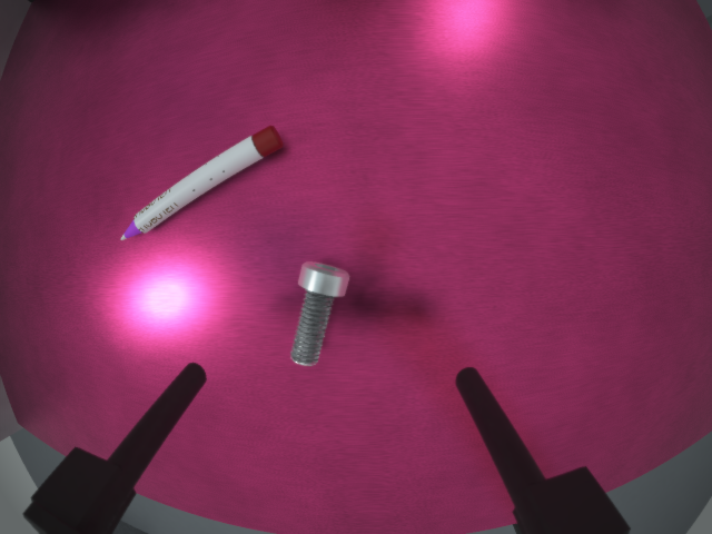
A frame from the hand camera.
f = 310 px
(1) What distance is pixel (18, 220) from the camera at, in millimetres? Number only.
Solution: 186
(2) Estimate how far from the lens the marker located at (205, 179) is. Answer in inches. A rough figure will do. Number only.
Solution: 6
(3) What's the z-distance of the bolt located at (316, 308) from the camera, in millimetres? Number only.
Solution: 150
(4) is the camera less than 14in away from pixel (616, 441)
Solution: yes
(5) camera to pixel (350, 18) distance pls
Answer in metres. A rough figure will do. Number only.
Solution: 0.15
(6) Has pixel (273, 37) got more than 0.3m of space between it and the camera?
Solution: no
